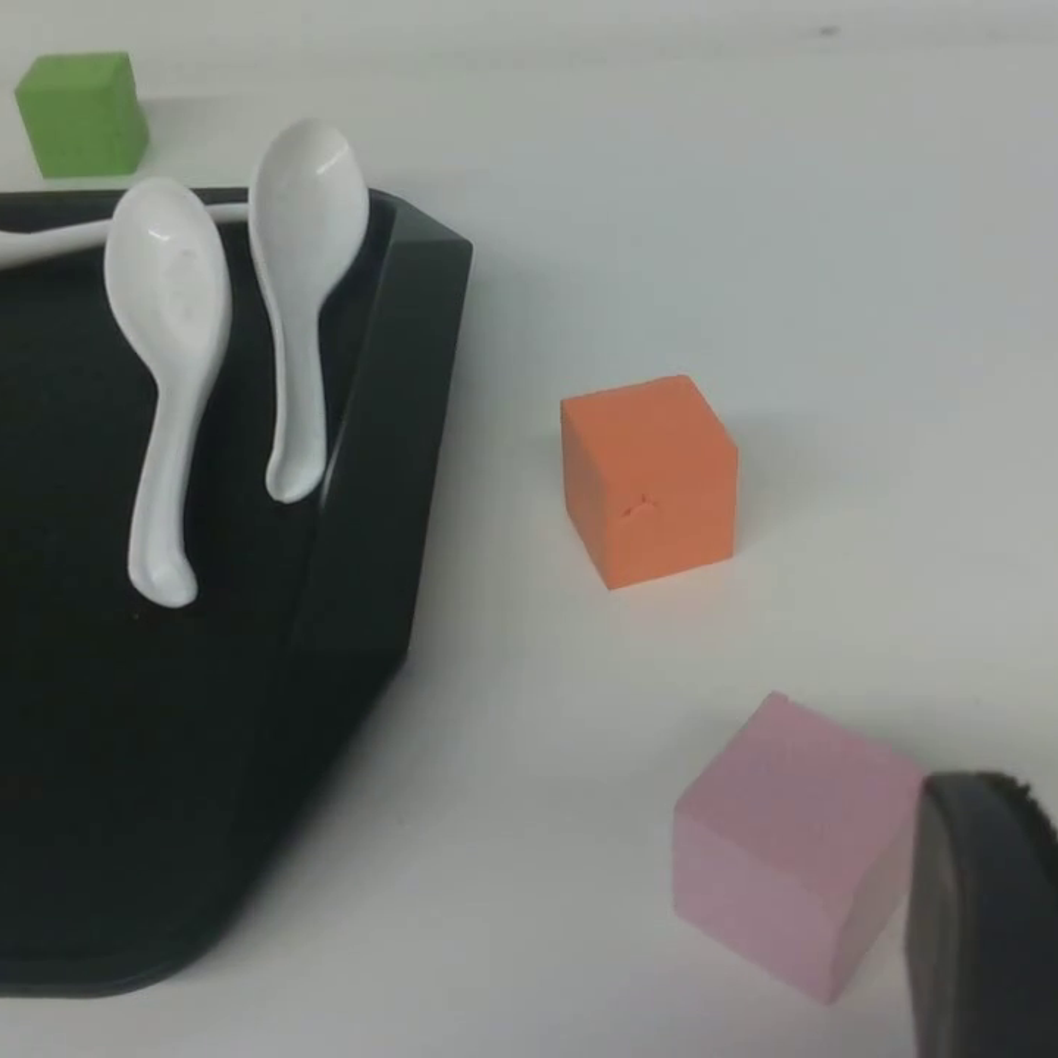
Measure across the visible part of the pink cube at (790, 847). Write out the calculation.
Real size ~ 4.6 cm
Opposite edges: (729, 948), (860, 734)
Apparent size = sqrt((860 - 729)**2 + (948 - 734)**2) = 251 px
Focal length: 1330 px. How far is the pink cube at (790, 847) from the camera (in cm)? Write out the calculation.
Depth = focal length * real size / apparent size = 1330 * 4.6 / 251 = 24.4 cm
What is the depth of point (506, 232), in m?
0.453
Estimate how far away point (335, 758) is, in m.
0.270
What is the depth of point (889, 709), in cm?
28.7
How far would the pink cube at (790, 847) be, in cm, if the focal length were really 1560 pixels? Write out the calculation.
Depth = focal length * real size / apparent size = 1560 * 4.6 / 251 = 28.6 cm
